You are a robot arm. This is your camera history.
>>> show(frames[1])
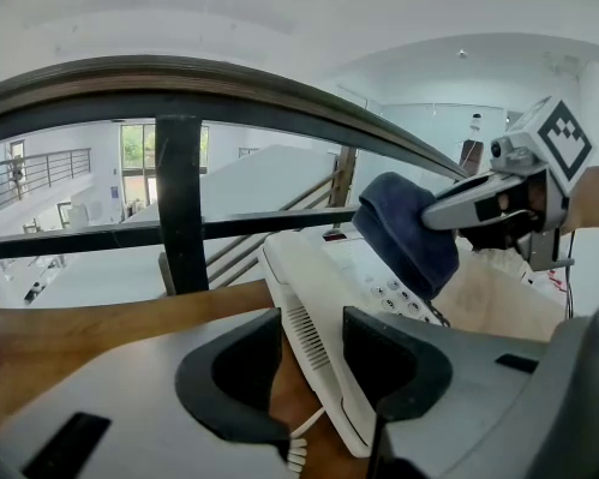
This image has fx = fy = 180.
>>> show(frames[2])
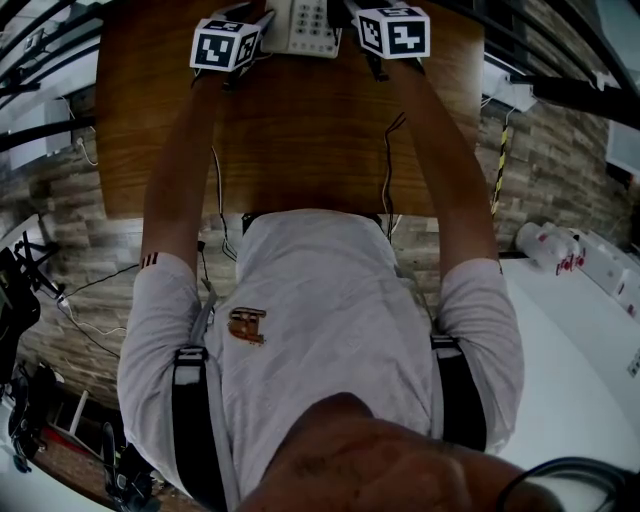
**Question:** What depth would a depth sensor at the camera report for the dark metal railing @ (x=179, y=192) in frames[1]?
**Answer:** ~236 mm

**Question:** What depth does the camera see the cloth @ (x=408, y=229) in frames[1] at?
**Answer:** ~170 mm

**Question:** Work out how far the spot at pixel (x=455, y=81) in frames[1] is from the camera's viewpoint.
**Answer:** ~2229 mm

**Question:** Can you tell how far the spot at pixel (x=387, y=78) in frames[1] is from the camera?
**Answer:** ~3394 mm

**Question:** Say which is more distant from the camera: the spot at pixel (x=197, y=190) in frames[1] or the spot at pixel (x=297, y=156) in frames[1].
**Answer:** the spot at pixel (x=297, y=156) in frames[1]

